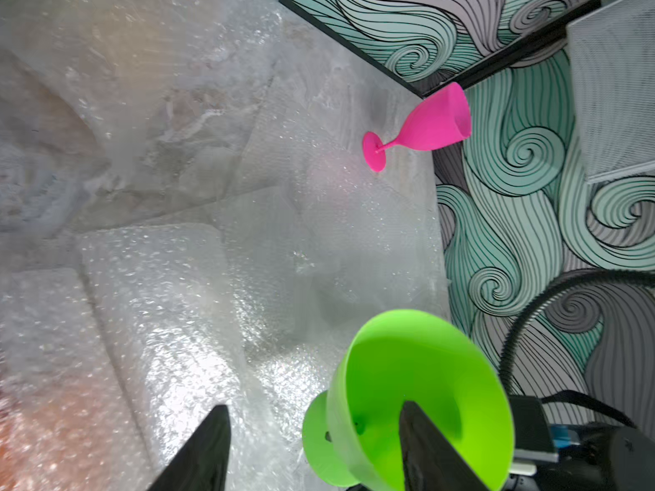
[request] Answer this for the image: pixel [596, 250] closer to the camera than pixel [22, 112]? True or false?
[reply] False
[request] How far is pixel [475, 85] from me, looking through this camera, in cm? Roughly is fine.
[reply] It's 73 cm away.
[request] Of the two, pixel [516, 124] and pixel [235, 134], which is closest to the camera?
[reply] The closer one is pixel [235, 134].
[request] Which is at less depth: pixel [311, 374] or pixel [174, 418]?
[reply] Pixel [174, 418] is closest.
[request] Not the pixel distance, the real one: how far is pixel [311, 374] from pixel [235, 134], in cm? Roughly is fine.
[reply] roughly 32 cm
